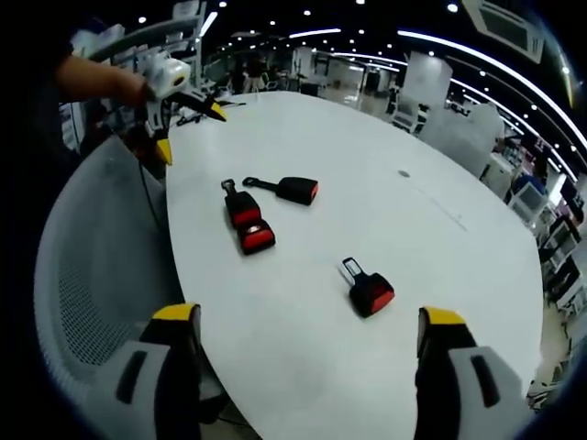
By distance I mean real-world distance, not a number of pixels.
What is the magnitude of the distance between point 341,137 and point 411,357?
703 mm

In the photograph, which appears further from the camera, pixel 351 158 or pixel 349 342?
pixel 351 158

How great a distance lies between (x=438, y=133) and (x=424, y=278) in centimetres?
297.3

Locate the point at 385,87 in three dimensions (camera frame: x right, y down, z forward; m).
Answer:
(1.956, -3.134, 3.264)

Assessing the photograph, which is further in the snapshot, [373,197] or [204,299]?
[373,197]

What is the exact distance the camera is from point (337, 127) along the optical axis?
0.750 meters

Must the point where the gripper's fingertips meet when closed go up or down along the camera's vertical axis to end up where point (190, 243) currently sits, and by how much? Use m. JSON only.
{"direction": "up", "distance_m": 0.033}

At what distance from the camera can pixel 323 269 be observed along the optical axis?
0.269 meters

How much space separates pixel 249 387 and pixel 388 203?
0.413m

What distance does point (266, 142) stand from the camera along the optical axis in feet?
1.853

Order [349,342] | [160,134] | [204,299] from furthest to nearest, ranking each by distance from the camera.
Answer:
[160,134], [204,299], [349,342]

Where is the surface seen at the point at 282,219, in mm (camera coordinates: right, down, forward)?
(-28, -10, 332)

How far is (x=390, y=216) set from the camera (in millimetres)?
364

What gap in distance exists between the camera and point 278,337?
19.8 centimetres

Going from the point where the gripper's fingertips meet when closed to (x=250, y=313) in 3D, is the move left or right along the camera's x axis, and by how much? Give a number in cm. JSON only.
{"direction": "left", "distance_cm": 6.3}

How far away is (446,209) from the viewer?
413 millimetres

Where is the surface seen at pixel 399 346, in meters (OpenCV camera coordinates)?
(0.129, 0.156, 0.191)

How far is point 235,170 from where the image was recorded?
17.14 inches

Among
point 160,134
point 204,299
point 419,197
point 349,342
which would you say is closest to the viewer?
point 349,342

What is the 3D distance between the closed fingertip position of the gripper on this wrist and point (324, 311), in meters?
0.114

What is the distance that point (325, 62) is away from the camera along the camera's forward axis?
3.612 metres

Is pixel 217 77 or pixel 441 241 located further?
pixel 217 77

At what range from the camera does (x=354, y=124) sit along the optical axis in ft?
2.771

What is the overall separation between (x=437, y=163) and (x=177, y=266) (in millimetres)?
933

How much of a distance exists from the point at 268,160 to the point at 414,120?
9.676 ft

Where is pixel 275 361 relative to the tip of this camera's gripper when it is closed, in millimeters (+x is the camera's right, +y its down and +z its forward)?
(-30, 90, 51)

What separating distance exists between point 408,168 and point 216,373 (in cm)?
69.9
